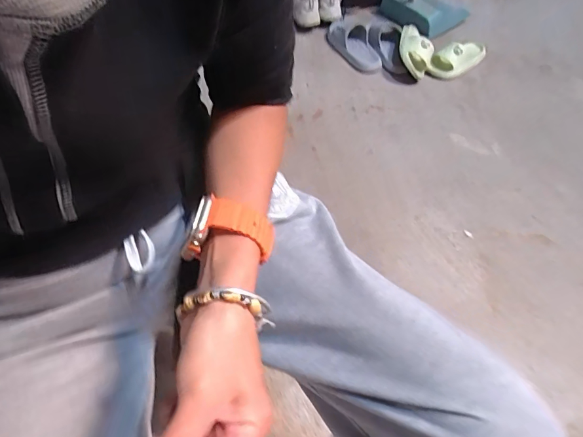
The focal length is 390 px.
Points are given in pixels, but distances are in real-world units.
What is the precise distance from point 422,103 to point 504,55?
1.204ft

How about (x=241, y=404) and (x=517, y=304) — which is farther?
(x=517, y=304)

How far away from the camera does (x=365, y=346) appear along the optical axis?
1.017ft

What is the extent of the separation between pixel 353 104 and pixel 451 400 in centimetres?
97.0

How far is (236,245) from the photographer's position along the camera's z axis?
28.0 centimetres

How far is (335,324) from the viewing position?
1.071 ft

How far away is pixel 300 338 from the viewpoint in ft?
1.11

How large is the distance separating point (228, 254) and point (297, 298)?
10.3cm

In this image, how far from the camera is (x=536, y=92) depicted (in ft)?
3.65

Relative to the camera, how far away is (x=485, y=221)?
2.951ft

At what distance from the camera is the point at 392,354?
0.30 m

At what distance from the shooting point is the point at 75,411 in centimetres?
32.9

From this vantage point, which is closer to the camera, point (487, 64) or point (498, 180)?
point (498, 180)

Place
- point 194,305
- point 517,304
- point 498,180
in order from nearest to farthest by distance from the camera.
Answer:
point 194,305, point 517,304, point 498,180

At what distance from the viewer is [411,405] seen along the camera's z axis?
0.28 m

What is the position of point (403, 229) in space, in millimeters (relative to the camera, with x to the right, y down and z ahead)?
(256, 25, 894)

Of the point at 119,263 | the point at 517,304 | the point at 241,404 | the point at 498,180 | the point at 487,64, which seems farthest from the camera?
the point at 487,64

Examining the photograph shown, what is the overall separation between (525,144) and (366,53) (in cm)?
53.0

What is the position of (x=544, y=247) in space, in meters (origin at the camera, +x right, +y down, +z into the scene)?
(0.552, 0.064, 0.858)

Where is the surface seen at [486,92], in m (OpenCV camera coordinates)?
(0.560, -0.363, 1.129)

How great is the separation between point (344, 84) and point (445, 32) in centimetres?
39.1

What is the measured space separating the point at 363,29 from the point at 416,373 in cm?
120.0

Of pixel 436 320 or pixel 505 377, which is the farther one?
pixel 436 320
